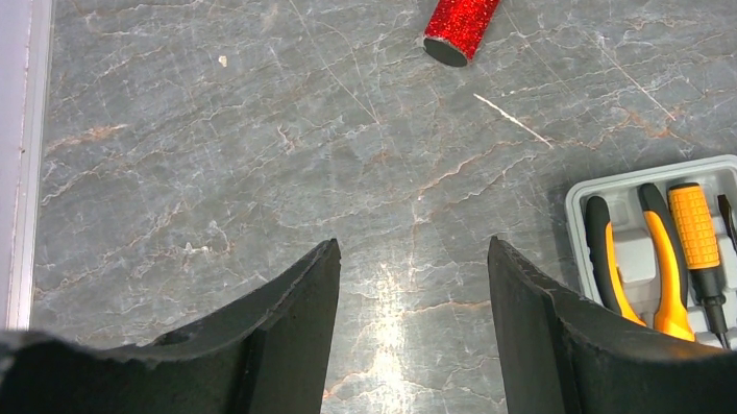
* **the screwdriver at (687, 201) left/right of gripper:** right
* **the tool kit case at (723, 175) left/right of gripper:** right
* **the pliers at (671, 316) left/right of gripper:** right
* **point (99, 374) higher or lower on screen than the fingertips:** lower
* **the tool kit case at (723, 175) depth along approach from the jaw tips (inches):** 4.6
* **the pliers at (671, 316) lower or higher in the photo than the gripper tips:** lower
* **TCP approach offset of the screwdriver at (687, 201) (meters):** 0.100
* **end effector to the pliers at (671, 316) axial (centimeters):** 3.9
